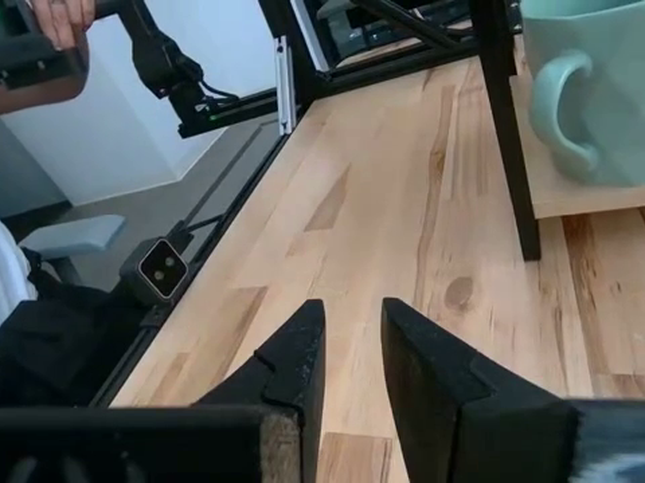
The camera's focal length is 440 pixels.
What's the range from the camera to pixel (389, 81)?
65.0 centimetres
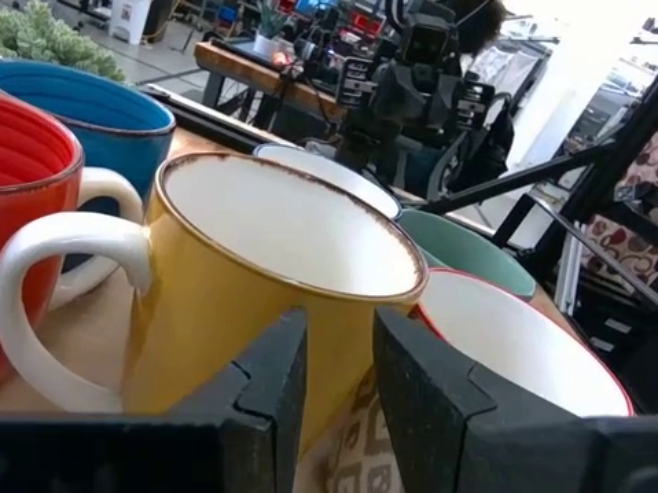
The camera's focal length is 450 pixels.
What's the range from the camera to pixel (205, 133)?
70.6 centimetres
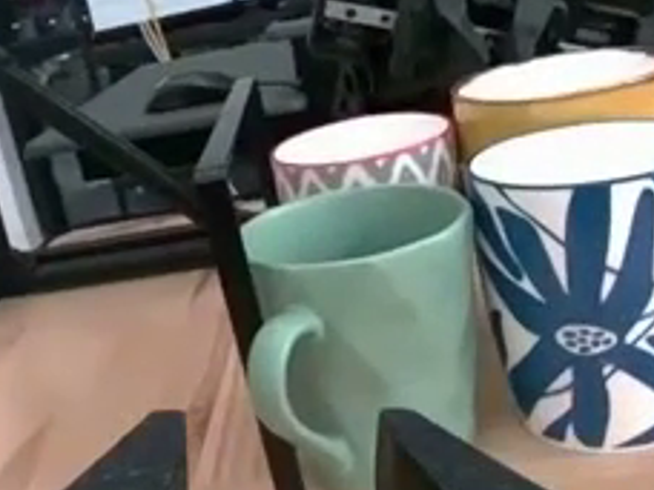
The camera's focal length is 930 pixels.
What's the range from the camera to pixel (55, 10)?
335.5 centimetres
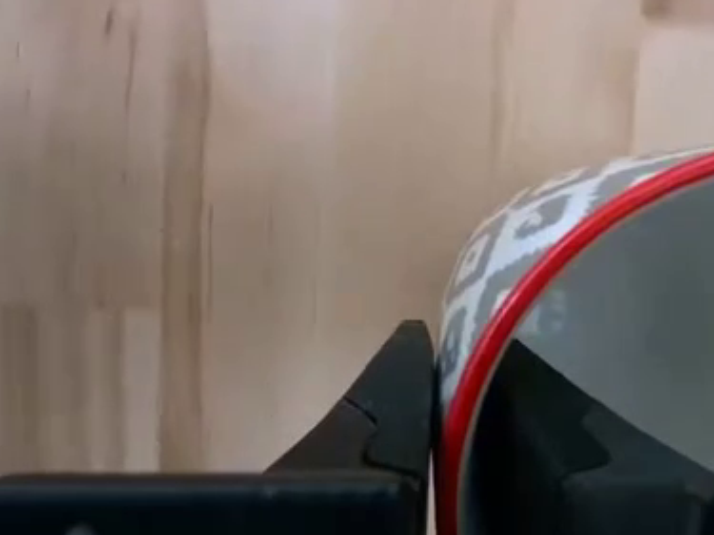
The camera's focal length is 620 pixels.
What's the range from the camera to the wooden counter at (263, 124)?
16.4 centimetres
